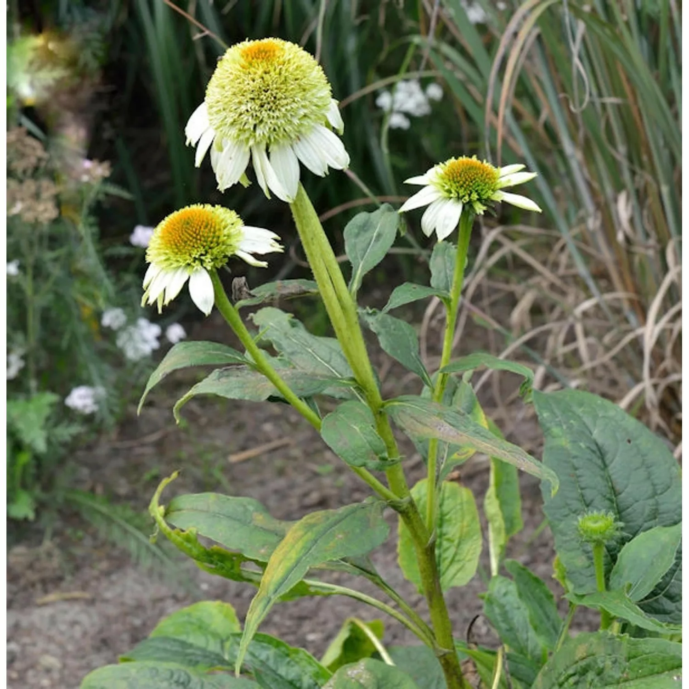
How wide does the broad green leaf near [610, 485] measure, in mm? 68 millimetres
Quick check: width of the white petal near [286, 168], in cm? 0.9 centimetres
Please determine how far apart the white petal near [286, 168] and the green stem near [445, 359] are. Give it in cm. 12.8 centimetres
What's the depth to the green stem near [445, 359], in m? 0.702 metres
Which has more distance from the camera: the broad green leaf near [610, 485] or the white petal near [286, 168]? The broad green leaf
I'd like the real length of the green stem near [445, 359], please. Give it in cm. 13.7 centimetres
